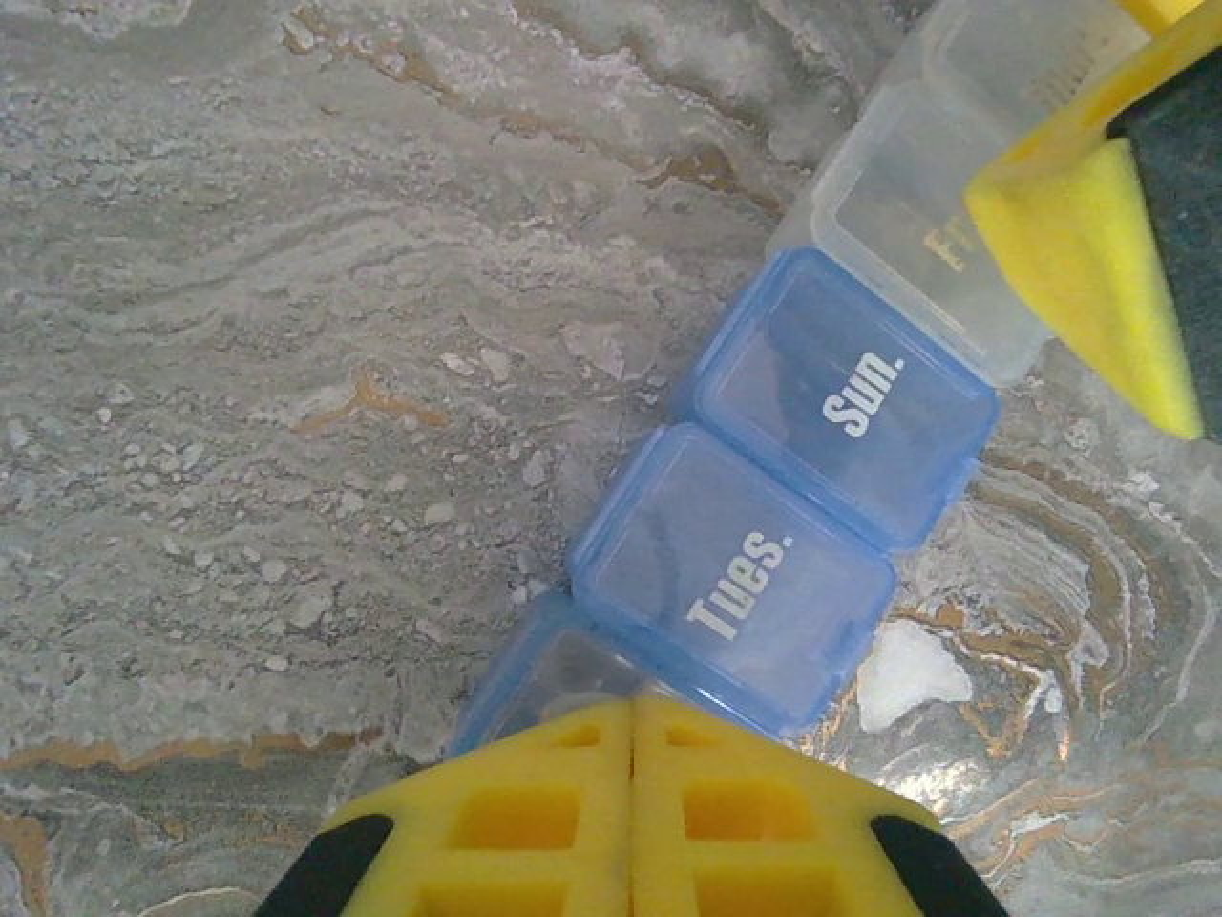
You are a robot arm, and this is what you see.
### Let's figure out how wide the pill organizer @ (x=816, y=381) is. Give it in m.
roughly 0.028 m

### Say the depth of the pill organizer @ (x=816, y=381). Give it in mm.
Estimated at 99 mm.

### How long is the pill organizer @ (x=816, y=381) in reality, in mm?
40 mm or so.

